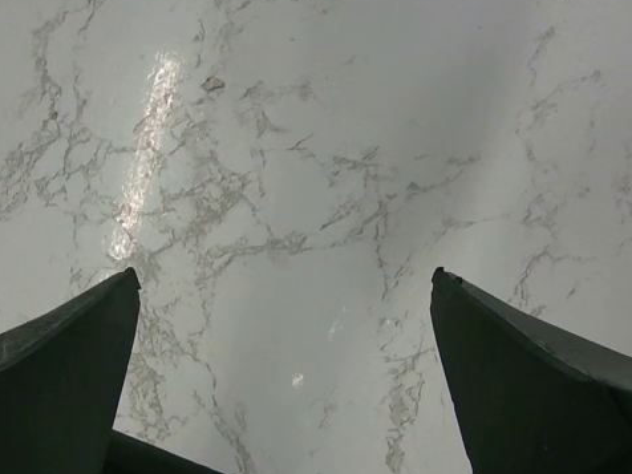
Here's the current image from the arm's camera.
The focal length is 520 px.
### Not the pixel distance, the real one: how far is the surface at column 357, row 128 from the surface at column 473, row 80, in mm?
63 millimetres or so.

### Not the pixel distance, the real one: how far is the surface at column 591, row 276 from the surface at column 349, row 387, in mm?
147 millimetres or so.

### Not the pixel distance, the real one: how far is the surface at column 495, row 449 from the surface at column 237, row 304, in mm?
215 millimetres or so.

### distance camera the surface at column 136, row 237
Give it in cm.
30.2 centimetres, roughly.

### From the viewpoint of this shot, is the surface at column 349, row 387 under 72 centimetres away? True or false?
True

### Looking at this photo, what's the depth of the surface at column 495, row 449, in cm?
It's 10.8 centimetres away.

